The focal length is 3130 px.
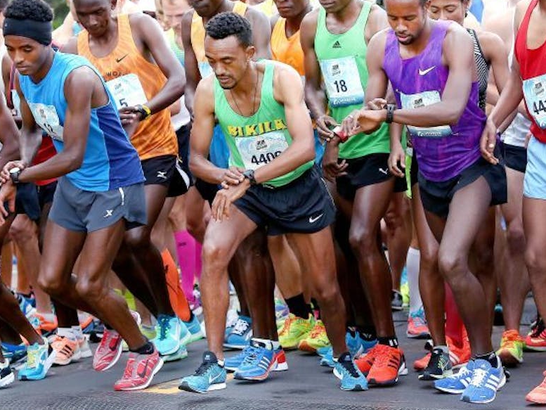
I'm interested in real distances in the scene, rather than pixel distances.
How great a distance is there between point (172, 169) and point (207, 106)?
2.33m

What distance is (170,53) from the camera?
18.6 metres

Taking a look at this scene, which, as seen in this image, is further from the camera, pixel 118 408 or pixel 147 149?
pixel 147 149

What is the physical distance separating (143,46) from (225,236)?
261 centimetres

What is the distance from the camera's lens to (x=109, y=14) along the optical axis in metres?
18.3

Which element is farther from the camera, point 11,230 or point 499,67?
point 11,230

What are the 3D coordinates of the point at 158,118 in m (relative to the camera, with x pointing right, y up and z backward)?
(-0.70, 0.53, -19.09)

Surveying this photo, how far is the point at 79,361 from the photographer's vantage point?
1912 centimetres

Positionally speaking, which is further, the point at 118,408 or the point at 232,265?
the point at 232,265

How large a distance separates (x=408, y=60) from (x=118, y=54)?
3152 mm

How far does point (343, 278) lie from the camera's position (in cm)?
1783

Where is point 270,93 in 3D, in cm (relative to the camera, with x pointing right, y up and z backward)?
(-1, 58, -1627)

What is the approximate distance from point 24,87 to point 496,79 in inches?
101

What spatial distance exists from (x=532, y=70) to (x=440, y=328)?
1927mm

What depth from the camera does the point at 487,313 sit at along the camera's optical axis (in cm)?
1591

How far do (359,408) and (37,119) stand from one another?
278 cm

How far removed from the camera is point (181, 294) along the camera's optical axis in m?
20.0

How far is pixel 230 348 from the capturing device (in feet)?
63.6

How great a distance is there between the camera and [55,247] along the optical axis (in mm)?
16914

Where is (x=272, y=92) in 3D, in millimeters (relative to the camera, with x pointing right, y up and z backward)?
(-4, 584, -16281)

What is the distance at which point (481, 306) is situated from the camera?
51.8ft
